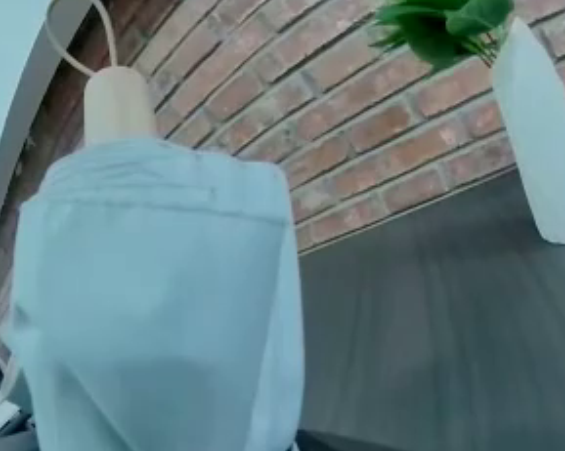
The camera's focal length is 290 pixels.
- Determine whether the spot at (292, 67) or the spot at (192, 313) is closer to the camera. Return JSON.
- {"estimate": "spot at (192, 313)"}
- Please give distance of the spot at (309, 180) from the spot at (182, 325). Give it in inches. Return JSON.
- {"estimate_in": 21.0}
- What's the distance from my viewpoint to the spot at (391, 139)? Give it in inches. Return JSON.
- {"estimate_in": 20.1}
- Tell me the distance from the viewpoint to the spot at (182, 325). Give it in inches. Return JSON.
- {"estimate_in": 2.1}
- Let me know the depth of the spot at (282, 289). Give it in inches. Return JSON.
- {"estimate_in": 2.8}
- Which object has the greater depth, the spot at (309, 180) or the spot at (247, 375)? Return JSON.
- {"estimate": "spot at (309, 180)"}
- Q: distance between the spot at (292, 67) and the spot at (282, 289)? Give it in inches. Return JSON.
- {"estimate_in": 20.4}
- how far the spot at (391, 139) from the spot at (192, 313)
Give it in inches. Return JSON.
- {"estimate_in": 20.5}
